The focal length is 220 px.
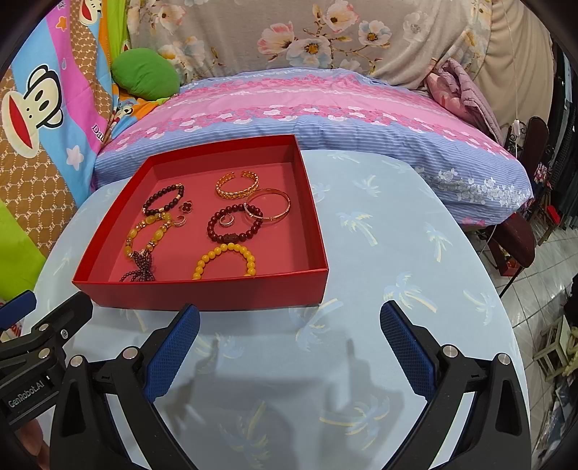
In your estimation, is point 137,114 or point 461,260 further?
point 137,114

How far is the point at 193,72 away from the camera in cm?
80.1

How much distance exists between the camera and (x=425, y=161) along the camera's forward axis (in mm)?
383

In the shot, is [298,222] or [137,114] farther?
[137,114]

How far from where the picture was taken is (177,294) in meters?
0.15

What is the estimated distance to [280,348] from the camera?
6.20 inches

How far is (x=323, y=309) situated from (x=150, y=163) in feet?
1.10

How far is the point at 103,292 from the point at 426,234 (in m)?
0.34

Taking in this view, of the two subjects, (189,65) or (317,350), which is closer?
(317,350)

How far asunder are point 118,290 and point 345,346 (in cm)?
19.1

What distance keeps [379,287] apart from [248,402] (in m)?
0.14

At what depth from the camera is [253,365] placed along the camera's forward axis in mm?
149

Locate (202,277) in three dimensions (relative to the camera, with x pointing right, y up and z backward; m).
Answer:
(-0.083, -0.032, -0.199)

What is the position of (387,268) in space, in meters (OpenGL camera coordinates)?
(0.093, -0.024, -0.201)

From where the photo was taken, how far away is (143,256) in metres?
0.21

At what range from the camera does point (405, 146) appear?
379 millimetres

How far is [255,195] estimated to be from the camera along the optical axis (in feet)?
0.92
